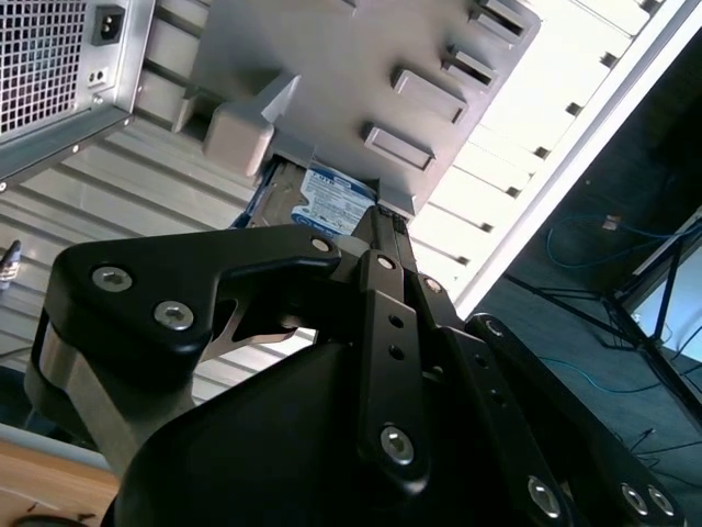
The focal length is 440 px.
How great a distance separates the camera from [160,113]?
0.356 metres

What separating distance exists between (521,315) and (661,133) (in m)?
0.688

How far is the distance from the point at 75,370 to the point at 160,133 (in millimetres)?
335

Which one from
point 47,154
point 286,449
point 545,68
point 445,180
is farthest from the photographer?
point 445,180

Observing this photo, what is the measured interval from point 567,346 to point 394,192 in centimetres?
147.6

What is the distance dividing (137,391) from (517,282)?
138.0cm

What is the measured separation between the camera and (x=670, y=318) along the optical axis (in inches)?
52.38

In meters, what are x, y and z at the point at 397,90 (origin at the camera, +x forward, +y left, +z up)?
(0.324, -0.035, 0.128)

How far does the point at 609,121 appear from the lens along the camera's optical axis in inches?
13.62

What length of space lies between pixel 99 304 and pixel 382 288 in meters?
0.062

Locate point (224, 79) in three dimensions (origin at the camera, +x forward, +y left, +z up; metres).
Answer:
(0.336, 0.098, 0.141)

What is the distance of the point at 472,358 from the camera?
0.093m

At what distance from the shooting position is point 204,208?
1.316 ft

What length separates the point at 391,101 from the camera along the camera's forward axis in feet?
1.107

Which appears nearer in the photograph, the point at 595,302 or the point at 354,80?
the point at 354,80

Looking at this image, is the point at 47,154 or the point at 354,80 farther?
the point at 354,80

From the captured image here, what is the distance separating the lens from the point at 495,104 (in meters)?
0.343

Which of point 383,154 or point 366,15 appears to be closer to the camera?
point 366,15

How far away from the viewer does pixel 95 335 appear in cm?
7.1

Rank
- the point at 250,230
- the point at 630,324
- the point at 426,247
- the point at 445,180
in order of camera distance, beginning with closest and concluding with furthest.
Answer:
the point at 250,230 < the point at 445,180 < the point at 426,247 < the point at 630,324

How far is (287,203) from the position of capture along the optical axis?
0.913 feet

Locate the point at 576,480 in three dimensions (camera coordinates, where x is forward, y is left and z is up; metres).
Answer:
(0.086, -0.045, -0.044)
